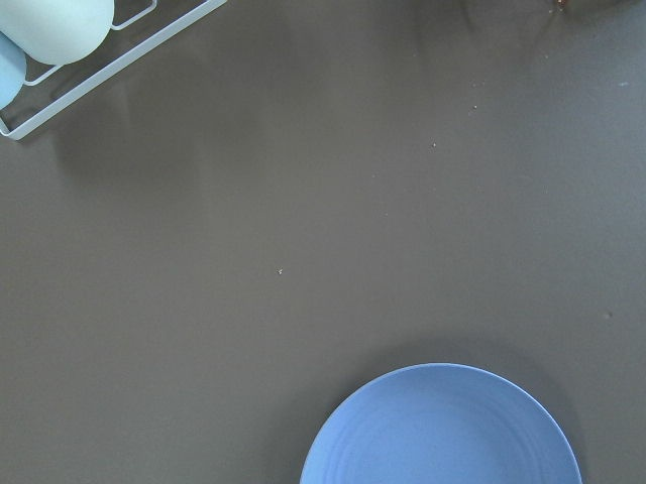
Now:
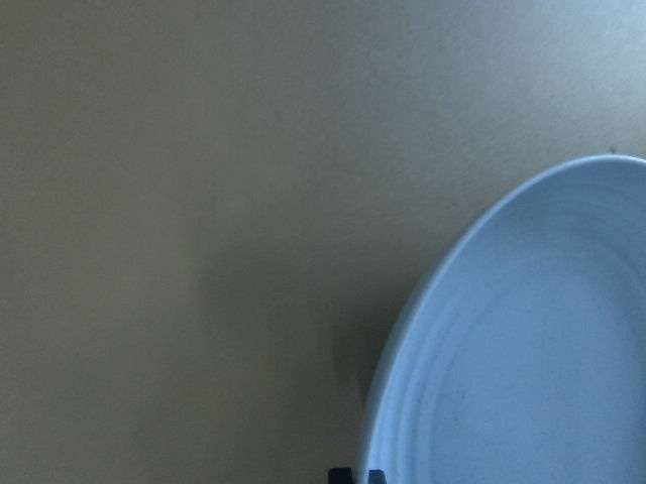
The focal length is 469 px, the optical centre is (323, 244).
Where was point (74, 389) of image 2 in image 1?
[294, 409]
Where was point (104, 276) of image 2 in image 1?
[309, 367]
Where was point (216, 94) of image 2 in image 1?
[357, 298]
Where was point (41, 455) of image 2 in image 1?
[281, 432]
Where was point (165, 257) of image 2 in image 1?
[331, 362]
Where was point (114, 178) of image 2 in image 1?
[316, 330]
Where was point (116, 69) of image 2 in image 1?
[321, 290]
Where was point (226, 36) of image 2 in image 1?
[362, 275]
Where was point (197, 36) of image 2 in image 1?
[351, 276]
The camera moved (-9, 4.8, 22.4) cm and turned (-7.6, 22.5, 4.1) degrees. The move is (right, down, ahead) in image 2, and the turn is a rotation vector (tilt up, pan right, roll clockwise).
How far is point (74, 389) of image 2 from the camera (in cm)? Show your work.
Same point in image 1: (294, 409)
Lens distortion: small
With the camera's turn undone = (294, 409) rotated by (7.6, -22.5, -4.1) degrees = (110, 363)
Parallax in x = 110 - 74 = 36 px
Pixels from centre = 110 - 323 = -213 px
Depth = (focal length * move right - pixels from centre * move ahead) / parallax = (469 * (-9) - (-213) * 22.4) / 36 = (-4221 - (-4771.2)) / 36 = 550.2 / 36 = 15.3 cm
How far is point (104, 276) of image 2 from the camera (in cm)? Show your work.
Same point in image 1: (309, 367)
Lens distortion: small
With the camera's turn undone = (309, 367) rotated by (7.6, -22.5, -4.1) degrees = (123, 317)
Parallax in y = 317 - 276 = 41 px
Pixels from centre = 317 - 244 = 73 px
Depth = (focal length * move down - pixels from centre * move ahead) / parallax = (469 * 4.8 - 73 * 22.4) / 41 = (2251.2 - 1635.2) / 41 = 616 / 41 = 15.0 cm
